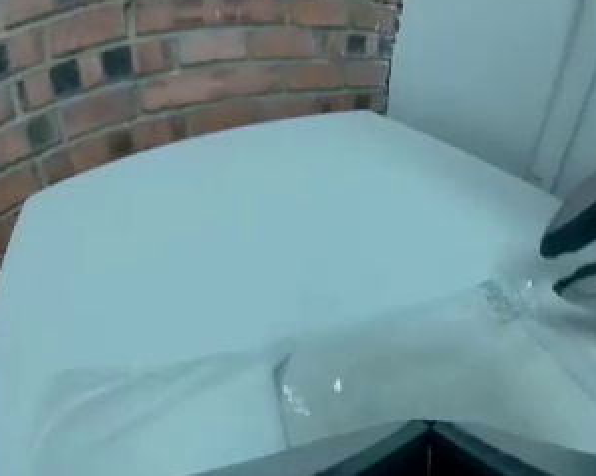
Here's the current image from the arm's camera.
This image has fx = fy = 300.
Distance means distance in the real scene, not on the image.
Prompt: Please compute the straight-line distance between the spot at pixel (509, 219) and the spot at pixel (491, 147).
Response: Around 0.260 meters

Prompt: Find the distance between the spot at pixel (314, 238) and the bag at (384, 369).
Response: Around 0.128 meters

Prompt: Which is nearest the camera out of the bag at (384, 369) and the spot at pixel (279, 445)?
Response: The spot at pixel (279, 445)

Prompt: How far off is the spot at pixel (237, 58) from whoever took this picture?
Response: Around 0.502 meters

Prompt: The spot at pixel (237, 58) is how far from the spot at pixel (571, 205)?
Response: Around 0.535 meters

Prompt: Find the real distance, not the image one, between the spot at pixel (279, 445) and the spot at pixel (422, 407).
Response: Around 0.070 meters

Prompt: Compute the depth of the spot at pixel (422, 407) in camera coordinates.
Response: Around 0.121 meters

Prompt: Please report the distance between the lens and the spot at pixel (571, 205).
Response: Around 0.122 meters

